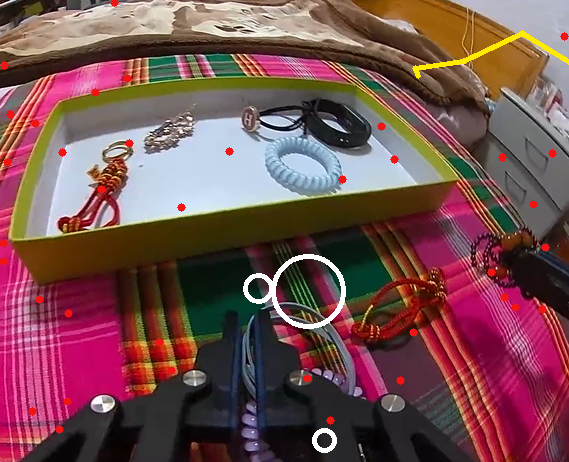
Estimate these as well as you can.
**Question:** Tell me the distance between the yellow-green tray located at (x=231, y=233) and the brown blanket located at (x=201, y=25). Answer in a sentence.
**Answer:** The distance from the yellow-green tray located at (x=231, y=233) to the brown blanket located at (x=201, y=25) is 90.7 cm.

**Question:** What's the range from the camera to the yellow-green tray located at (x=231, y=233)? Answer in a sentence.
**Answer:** As far as I can tell, the yellow-green tray located at (x=231, y=233) is 13.7 cm from the camera.

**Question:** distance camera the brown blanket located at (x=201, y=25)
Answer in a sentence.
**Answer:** Measured from the camera, the brown blanket located at (x=201, y=25) is 73.8 cm away.

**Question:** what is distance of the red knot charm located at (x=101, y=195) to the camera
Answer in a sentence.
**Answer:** The red knot charm located at (x=101, y=195) appears at a camera distance of 14.3 cm.

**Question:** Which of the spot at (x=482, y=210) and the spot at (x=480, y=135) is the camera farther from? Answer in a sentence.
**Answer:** In terms of distance to the camera, between the spot at (x=482, y=210) and the spot at (x=480, y=135) the larger belongs to the spot at (x=480, y=135).

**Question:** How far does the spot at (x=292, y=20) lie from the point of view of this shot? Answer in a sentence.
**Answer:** The spot at (x=292, y=20) has a depth from the camera of 106.1 cm.

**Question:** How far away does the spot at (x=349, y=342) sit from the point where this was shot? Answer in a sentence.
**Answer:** The spot at (x=349, y=342) sits 13.1 cm from the camera.

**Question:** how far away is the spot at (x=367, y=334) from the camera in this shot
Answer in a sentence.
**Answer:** Relative to the camera, the spot at (x=367, y=334) sits at a depth of 13.1 cm.

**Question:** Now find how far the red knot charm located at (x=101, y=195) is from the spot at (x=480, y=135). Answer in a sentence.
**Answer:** A string stretched from the spot at (x=480, y=135) to the red knot charm located at (x=101, y=195) would measure 100.7 cm.

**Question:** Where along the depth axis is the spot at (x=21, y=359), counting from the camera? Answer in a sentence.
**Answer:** The camera is separated from the spot at (x=21, y=359) by 8.3 cm.

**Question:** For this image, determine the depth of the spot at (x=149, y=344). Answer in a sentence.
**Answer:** The spot at (x=149, y=344) sits 10.9 cm from the camera.

